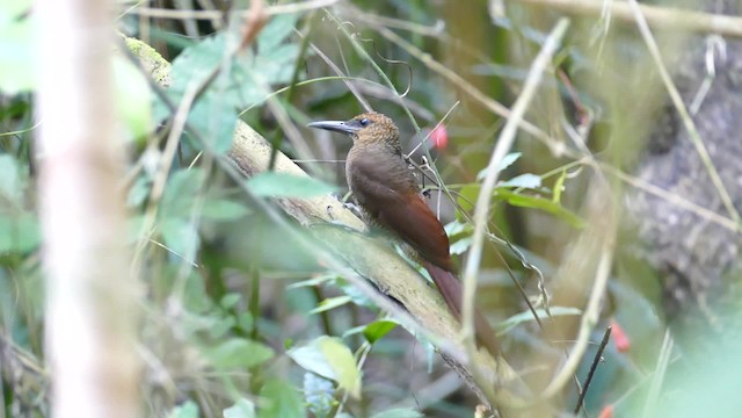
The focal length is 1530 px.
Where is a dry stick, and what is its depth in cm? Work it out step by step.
Location: (343, 249)
Edges: (128, 43), (510, 395)
Size in the image = √((510 − 128)² + (395 − 43)²) = 519 px
Real size ≈ 43.9 cm
Distance = focal length × real size ÷ size in the image = 1530 × 43.9 ÷ 519 = 129.4 cm
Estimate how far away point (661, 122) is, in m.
1.78
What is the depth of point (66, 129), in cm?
73.0
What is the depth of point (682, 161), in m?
1.76
